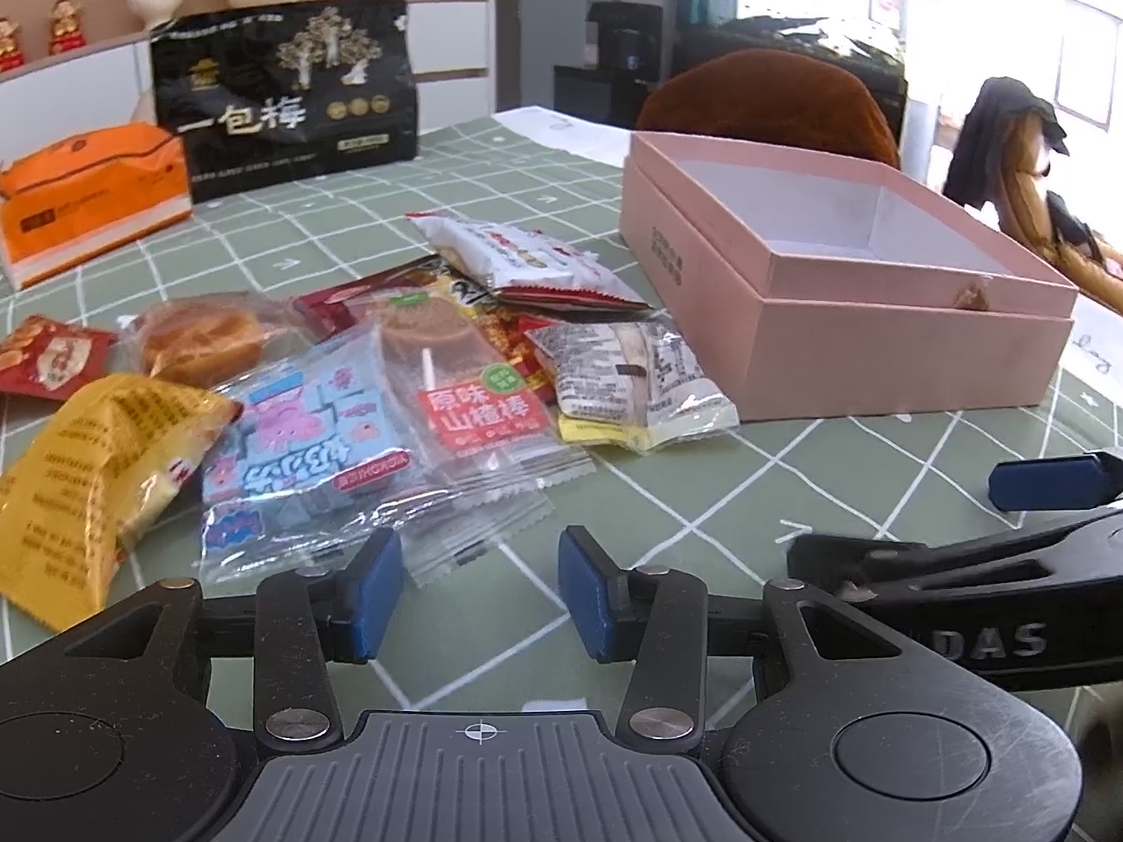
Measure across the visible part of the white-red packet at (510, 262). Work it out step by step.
Actual size: about 10.9 cm
Edge pixels: (425, 238), (644, 302)
Apparent size = sqrt((644 - 425)^2 + (302 - 238)^2) = 228 px
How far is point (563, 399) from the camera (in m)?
0.201
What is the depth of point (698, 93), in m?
0.999
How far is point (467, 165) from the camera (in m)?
0.510
